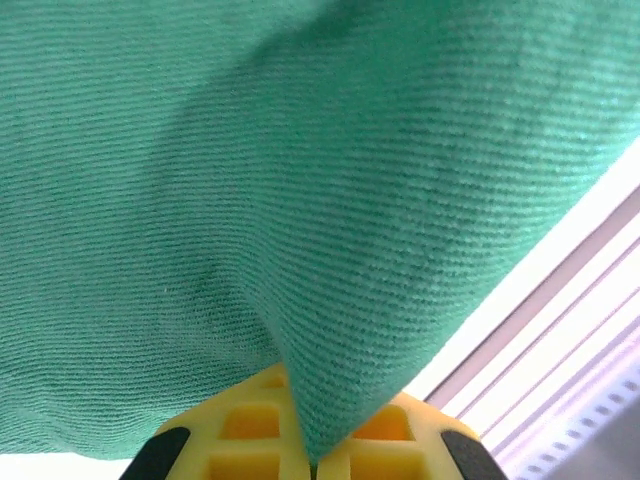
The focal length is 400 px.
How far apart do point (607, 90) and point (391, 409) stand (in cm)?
6.2

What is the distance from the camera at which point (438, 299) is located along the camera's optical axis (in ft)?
0.214

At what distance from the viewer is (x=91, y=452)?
11.7 cm

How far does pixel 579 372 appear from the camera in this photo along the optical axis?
200 millimetres

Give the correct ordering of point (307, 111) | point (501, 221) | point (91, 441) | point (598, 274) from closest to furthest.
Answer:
point (501, 221) < point (307, 111) < point (91, 441) < point (598, 274)

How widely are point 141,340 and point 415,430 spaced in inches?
3.06

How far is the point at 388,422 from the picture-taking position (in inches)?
2.80

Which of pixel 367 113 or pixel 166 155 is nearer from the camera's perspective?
pixel 367 113

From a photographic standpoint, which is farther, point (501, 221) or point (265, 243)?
point (265, 243)

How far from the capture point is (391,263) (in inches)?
2.57

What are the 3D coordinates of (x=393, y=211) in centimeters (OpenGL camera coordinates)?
(1.3, 0.5, -6.5)

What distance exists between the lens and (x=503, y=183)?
61mm

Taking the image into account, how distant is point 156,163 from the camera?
10.2 centimetres

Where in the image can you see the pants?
(300, 150)

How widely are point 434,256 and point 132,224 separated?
0.079m

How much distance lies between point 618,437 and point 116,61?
1.138 ft

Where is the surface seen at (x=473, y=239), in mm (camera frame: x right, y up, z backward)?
(25, 1, -62)

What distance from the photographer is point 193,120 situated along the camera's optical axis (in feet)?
0.325
